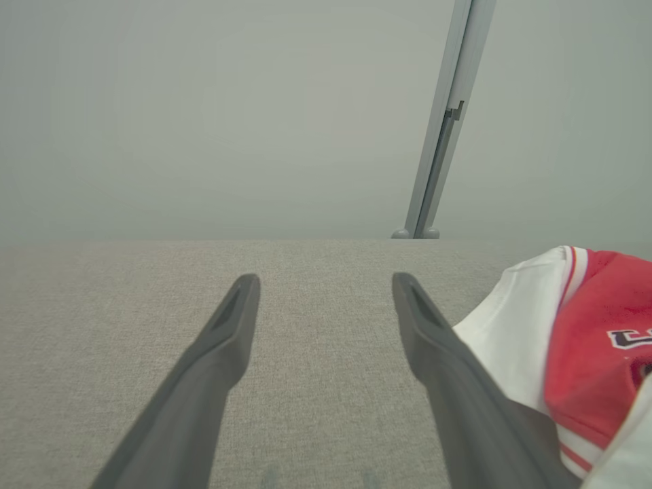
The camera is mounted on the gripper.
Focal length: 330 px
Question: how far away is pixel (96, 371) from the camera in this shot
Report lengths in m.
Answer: 0.199

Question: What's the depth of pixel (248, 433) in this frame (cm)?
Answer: 17.1

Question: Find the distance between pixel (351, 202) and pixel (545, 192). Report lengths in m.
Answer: 0.449

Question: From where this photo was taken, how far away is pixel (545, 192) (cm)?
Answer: 73.8

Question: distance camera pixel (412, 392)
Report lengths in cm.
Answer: 20.0

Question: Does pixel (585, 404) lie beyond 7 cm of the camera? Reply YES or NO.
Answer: YES.

